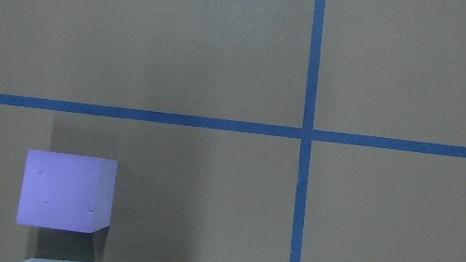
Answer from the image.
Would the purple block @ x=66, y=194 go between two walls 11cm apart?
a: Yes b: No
a
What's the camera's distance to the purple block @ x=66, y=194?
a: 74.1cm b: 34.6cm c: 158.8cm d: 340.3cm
b
